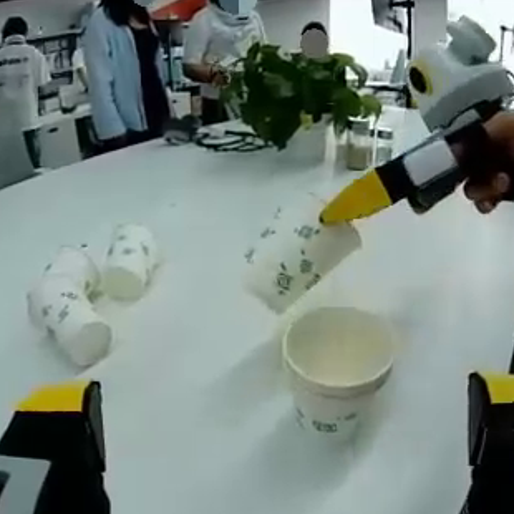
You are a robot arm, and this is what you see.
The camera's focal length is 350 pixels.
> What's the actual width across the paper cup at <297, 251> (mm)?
Around 72 millimetres across.
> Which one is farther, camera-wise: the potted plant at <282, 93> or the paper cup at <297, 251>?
The farther one is the potted plant.
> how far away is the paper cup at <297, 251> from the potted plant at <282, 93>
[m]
Approximately 0.570 metres.
